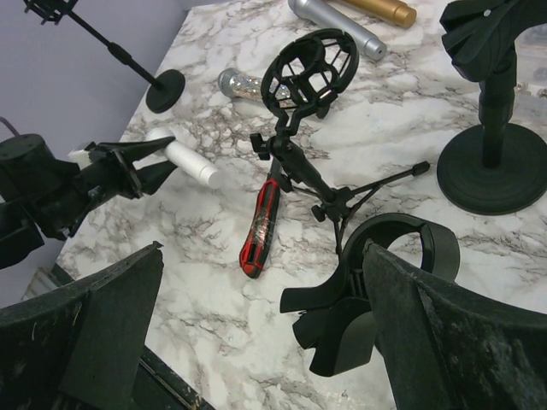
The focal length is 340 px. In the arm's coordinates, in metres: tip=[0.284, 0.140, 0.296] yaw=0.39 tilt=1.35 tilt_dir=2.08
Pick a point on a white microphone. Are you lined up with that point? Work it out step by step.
White microphone: pixel (198, 166)
Where the gripper would land if it went straight down: (392, 318)
Gap right in the picture: about -0.210 m
Gap up in the picture: about 0.205 m
Picture right, in the arm's axes = (cos(yaw), sin(yaw)) = (cos(0.39), sin(0.39)) = (0.925, 0.380)
Picture up, in the arm's axes = (-sin(yaw), cos(yaw)) = (-0.380, 0.925)
Move = gap right * picture right + gap up * picture up = -0.210 * (0.925, 0.380) + 0.205 * (-0.380, 0.925) = (-0.272, 0.110) m
Target = tip + move = (0.284, 0.140) + (-0.272, 0.110) = (0.012, 0.250) m
Distance to move = sqrt((-0.272)^2 + 0.110^2) = 0.293 m
Lined up (within 0.02 m)? 0.293 >= 0.02, so no
